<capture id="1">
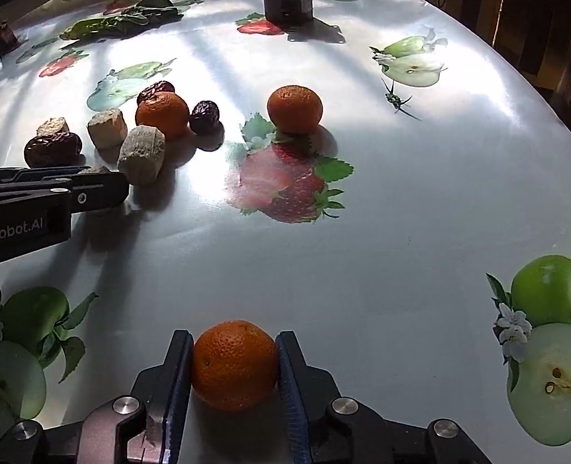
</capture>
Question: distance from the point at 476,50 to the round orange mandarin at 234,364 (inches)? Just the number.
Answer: 11.5

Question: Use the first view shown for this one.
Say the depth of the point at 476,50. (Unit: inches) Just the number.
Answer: 8.8

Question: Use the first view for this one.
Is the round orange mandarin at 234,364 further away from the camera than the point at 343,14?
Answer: no

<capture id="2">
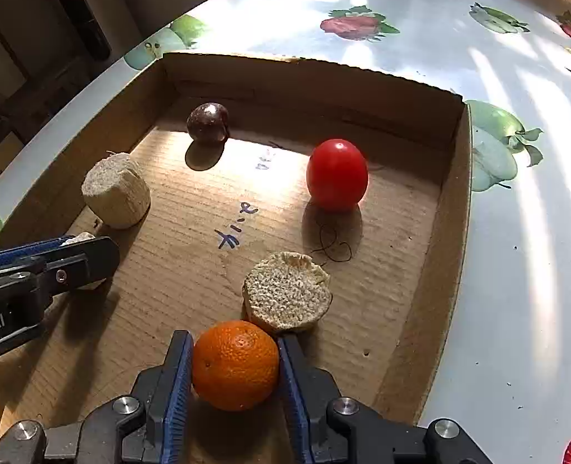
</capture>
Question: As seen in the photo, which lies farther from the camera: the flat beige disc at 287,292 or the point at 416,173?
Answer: point at 416,173

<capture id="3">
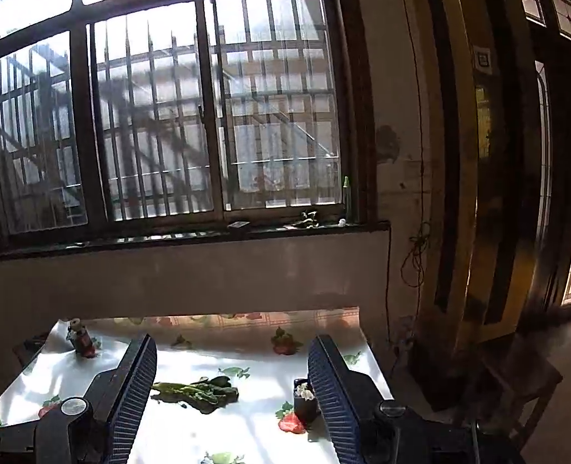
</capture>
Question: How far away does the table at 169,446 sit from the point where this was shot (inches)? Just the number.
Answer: 19.7

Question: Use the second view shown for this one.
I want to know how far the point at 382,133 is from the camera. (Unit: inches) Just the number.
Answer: 7.2

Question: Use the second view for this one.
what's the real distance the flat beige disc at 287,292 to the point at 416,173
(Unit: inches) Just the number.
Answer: 3.9

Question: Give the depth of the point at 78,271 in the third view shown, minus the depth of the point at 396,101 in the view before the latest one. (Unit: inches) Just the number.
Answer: 48.2

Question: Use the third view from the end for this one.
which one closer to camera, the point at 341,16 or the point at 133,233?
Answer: point at 133,233

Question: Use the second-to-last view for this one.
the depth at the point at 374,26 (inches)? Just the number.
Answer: 10.6

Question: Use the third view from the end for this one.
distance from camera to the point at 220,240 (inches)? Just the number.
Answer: 6.3

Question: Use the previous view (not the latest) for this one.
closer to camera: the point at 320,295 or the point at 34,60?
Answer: point at 320,295

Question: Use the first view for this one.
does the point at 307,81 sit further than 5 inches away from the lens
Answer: yes

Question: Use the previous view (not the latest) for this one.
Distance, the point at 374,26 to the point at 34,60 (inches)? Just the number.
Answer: 70.7

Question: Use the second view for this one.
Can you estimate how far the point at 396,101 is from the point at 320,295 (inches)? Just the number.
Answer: 4.4

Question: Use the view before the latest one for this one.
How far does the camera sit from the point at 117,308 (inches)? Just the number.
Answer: 5.7

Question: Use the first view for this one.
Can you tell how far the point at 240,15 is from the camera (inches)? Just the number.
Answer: 14.4

